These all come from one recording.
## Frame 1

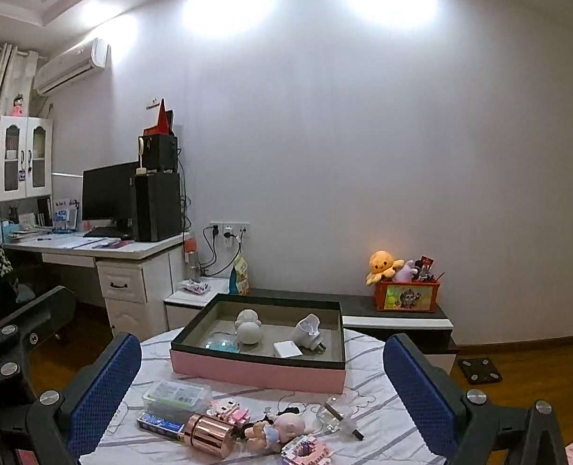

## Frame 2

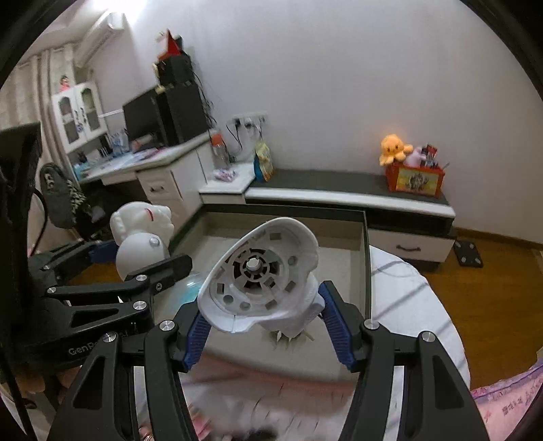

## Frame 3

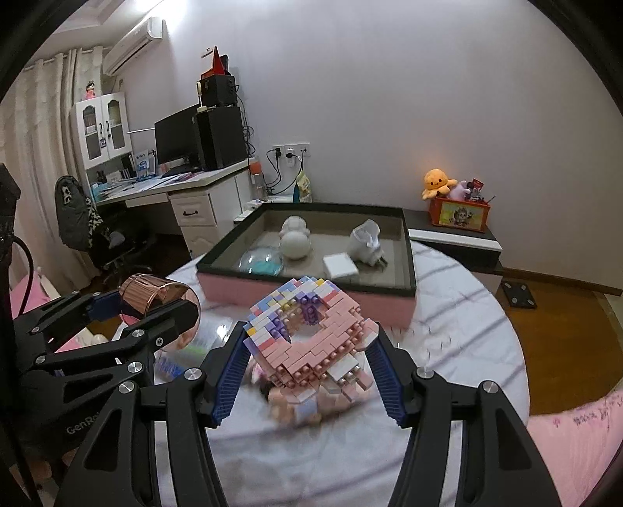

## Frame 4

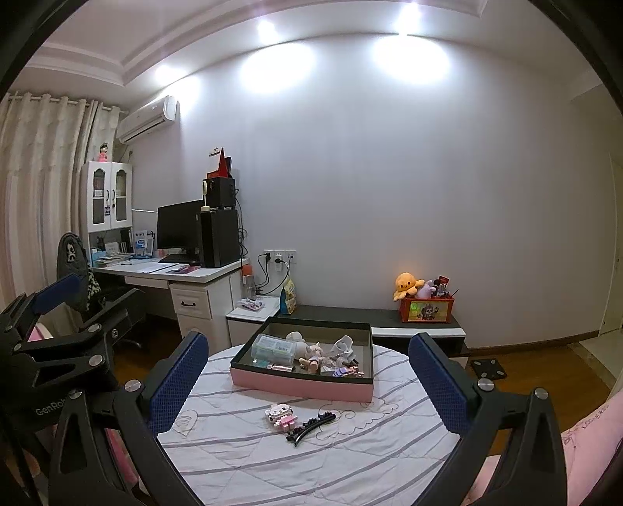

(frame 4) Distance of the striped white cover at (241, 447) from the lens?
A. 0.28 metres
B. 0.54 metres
A
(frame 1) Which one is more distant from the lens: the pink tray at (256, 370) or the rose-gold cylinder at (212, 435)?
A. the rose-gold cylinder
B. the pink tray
B
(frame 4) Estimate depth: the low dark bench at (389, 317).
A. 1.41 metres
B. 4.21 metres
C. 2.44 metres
A
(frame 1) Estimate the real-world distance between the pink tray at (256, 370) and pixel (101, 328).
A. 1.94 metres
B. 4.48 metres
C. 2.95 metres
A
